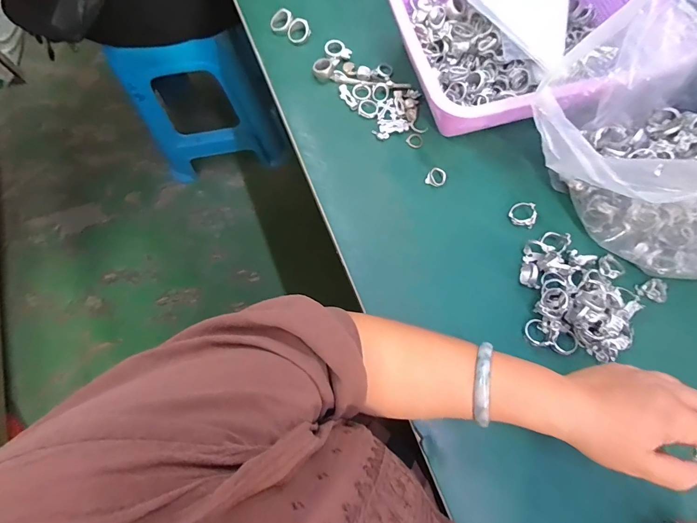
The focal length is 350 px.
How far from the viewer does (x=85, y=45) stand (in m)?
1.328

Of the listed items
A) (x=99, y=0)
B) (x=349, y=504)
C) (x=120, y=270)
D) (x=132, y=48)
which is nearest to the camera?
(x=349, y=504)

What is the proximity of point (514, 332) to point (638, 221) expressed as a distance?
174mm

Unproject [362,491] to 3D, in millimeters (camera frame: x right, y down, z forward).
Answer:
(8, 136, 208)

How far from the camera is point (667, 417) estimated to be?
240 millimetres

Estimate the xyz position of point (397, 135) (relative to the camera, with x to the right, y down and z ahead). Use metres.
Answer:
(0.059, -0.151, 0.423)

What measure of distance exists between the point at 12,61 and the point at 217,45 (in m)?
1.038

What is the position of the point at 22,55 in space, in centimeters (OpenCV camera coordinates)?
(-119.8, -75.8, 129.3)

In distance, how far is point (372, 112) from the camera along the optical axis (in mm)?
431

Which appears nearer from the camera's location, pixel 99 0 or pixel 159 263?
pixel 99 0

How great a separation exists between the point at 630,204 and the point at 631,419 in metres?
0.217

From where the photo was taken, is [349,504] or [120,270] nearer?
[349,504]

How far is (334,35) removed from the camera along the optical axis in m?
0.461

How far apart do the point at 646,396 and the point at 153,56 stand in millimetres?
1005

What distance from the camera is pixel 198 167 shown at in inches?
46.38

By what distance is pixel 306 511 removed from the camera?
6.70 inches

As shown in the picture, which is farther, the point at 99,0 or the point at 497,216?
the point at 99,0

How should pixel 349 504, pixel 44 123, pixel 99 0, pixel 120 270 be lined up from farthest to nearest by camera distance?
pixel 44 123, pixel 120 270, pixel 99 0, pixel 349 504

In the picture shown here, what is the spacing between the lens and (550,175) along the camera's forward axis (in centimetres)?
40.2

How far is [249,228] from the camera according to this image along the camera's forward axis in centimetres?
117.1

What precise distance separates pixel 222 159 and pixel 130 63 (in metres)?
0.399

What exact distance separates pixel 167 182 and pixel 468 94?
3.542ft

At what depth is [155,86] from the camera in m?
1.031
